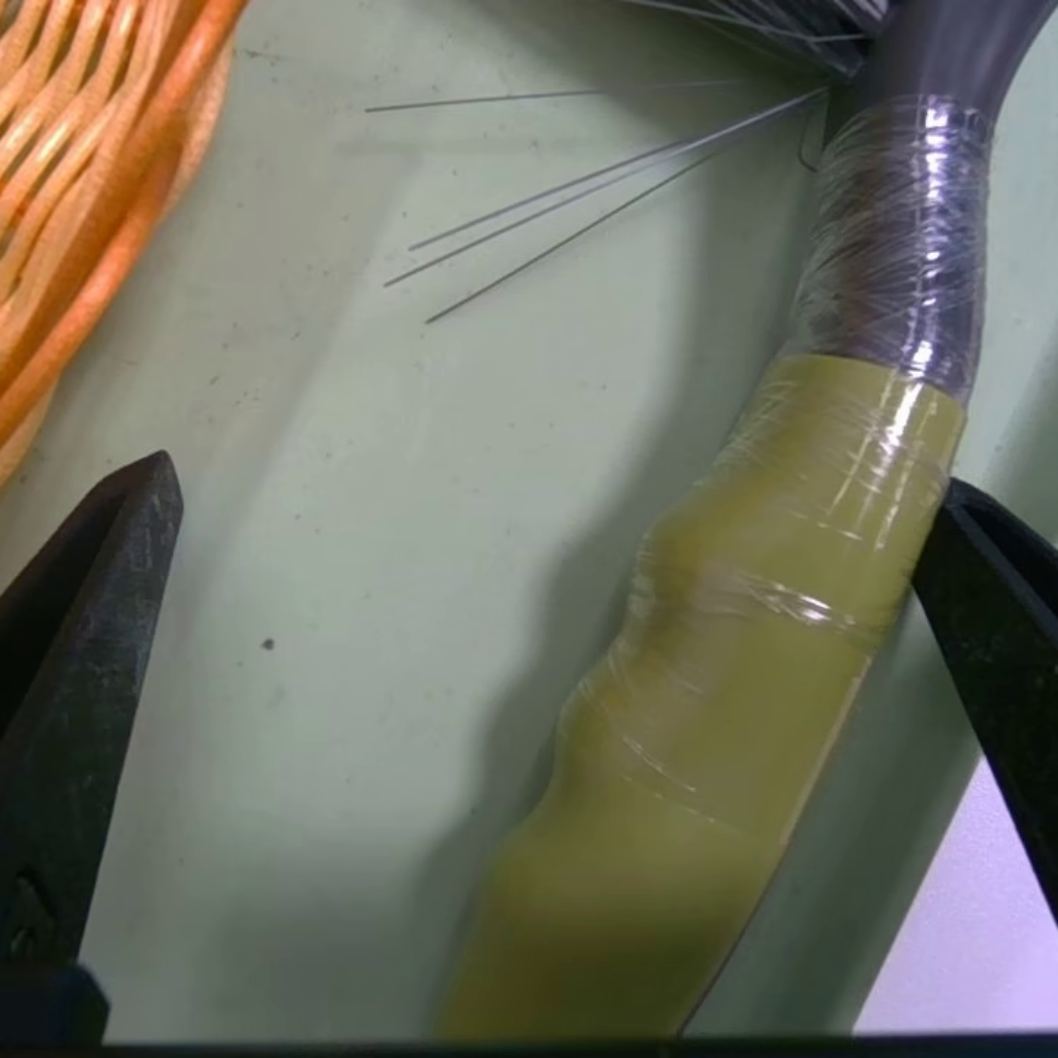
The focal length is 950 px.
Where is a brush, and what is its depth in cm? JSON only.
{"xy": [706, 714], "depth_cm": 9.6}
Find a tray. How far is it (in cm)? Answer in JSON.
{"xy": [431, 468], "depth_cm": 12.4}
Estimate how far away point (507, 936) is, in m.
0.103
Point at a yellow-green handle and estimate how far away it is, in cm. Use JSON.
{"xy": [626, 879], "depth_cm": 9.7}
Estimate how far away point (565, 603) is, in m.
0.124
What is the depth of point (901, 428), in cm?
9.3
